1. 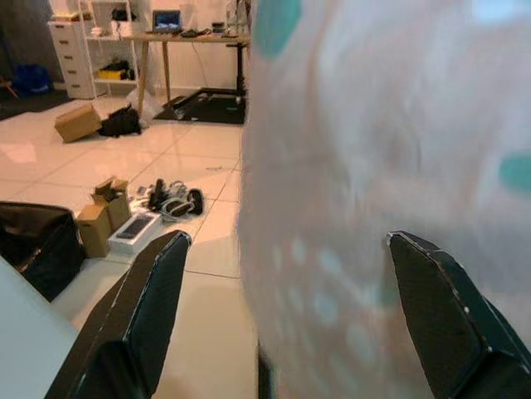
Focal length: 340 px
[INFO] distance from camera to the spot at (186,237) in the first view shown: 131 millimeters.
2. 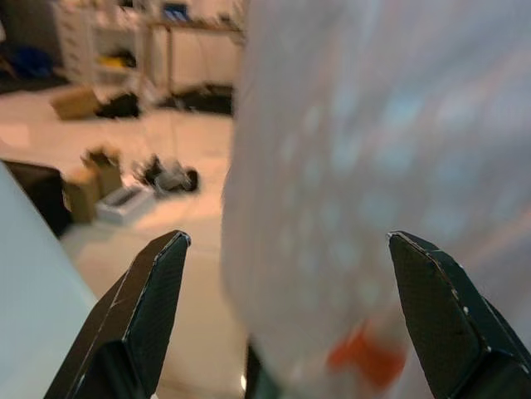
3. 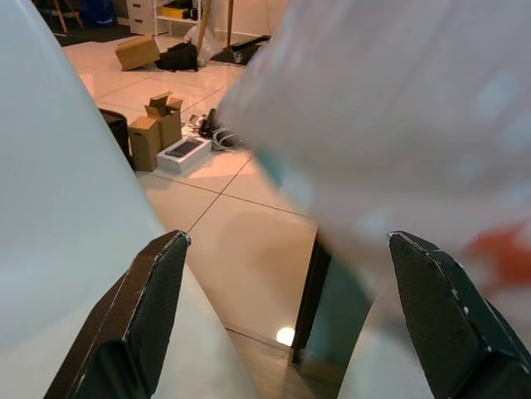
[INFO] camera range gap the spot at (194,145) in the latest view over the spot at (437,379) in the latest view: 1373 millimeters.
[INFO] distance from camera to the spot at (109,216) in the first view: 1106 millimeters.
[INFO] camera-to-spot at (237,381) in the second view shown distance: 822 millimeters.
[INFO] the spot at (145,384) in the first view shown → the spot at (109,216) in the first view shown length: 1147 millimeters.
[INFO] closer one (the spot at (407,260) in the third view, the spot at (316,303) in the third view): The spot at (407,260) in the third view.
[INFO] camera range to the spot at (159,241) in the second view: 101 millimeters.
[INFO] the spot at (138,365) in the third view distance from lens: 70 millimeters.
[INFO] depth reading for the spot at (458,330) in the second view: 75 millimeters.
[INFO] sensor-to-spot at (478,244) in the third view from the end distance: 101 millimeters.
